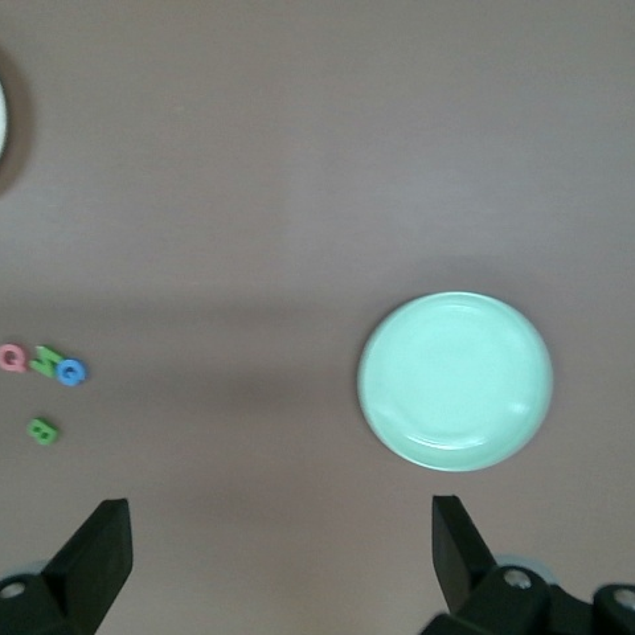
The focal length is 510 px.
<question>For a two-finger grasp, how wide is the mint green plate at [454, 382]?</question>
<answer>20.6 cm</answer>
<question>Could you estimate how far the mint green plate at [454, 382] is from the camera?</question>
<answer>56.6 cm</answer>
